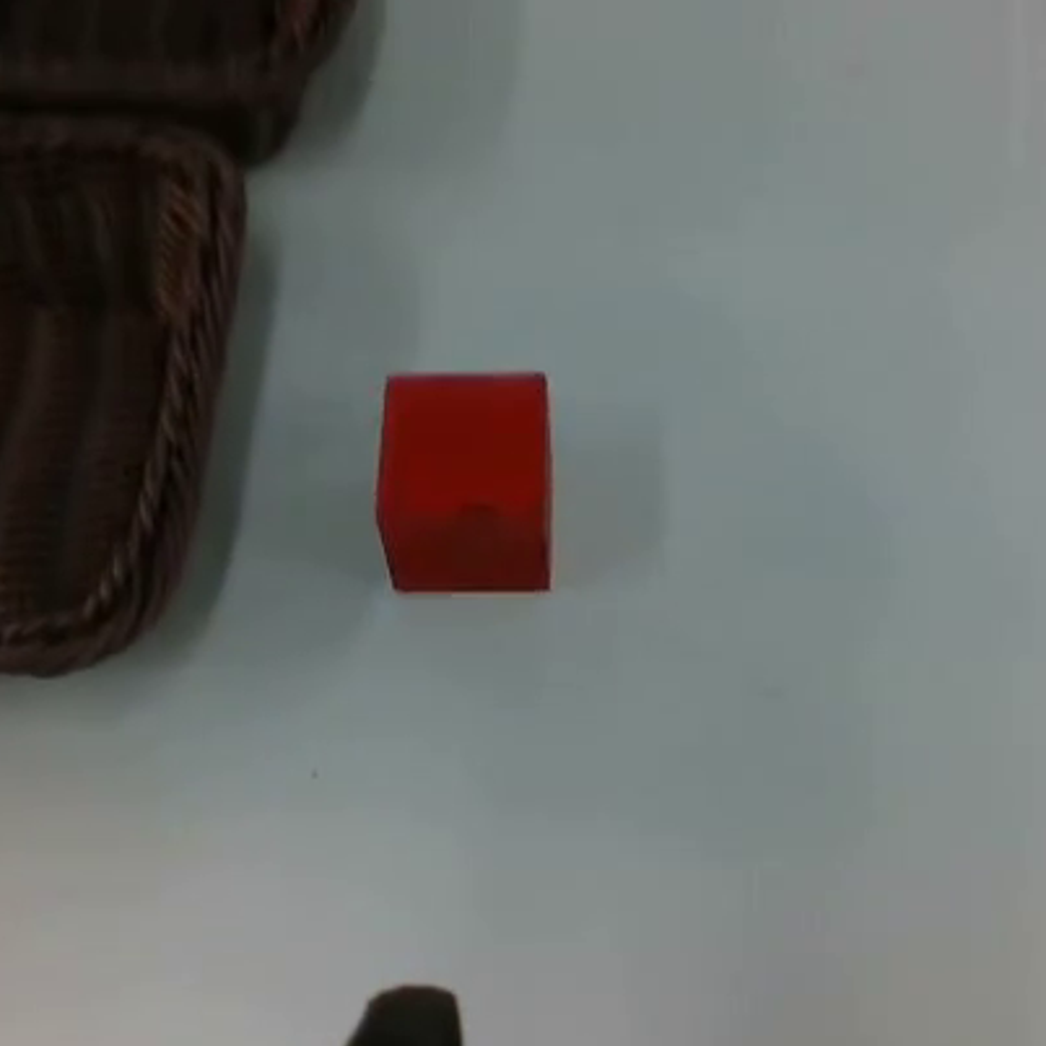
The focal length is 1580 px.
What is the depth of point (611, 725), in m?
0.467
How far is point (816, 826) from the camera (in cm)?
44.9
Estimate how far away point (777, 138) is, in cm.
57.7
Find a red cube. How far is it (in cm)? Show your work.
Position in the image: (465, 478)
Edge pixels: (463, 375), (463, 593)
Size in pixels = 593 − 375 = 218 px
Real size ≈ 6.6 cm
Distance from the camera = focal length × real size / size in pixels = 1580 × 6.6 / 218 = 47.8 cm
